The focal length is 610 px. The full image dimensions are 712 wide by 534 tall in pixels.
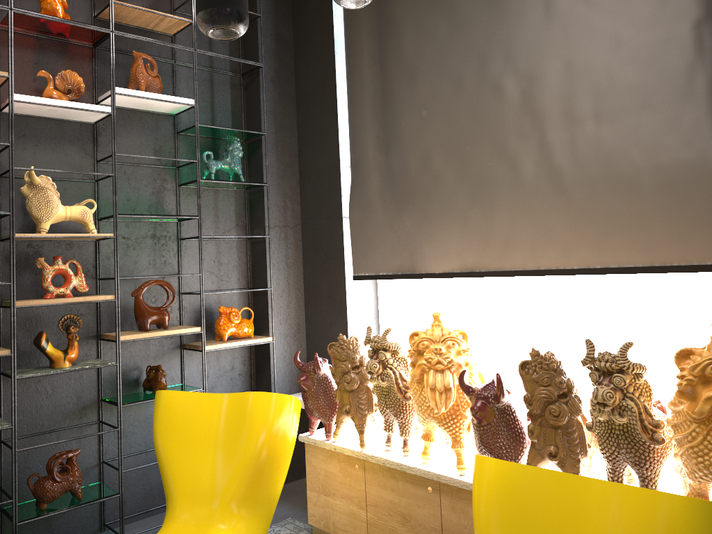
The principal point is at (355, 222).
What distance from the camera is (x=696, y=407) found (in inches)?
68.8

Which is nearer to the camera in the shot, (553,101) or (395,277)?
(553,101)

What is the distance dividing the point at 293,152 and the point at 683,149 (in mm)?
2525

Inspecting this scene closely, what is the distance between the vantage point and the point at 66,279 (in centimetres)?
323

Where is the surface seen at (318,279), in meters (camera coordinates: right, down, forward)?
(-0.25, 0.38, 4.11)

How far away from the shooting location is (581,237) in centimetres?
275

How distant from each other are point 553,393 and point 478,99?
1615 mm

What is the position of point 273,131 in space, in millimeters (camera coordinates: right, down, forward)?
(-558, -615, 4168)

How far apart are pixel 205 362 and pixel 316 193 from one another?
1305 mm

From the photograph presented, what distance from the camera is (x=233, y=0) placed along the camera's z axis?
1431mm

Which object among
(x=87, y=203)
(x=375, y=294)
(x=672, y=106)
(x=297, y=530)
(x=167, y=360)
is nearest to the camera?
(x=672, y=106)

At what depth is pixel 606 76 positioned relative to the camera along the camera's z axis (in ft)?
8.78

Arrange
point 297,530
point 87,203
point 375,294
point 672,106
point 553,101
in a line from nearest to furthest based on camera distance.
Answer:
1. point 672,106
2. point 553,101
3. point 297,530
4. point 87,203
5. point 375,294

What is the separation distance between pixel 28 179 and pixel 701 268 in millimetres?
3132

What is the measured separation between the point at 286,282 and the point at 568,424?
2353mm

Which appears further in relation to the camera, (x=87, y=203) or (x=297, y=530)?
(x=87, y=203)

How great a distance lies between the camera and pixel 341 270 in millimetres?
3938

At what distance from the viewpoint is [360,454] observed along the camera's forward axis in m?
2.84

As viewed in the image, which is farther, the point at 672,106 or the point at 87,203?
the point at 87,203

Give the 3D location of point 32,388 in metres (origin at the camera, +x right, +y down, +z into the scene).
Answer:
(-1.69, 0.86, 3.21)

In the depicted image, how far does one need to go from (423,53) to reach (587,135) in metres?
1.10

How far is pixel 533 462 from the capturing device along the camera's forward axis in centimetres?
222

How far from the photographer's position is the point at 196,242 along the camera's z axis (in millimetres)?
3911
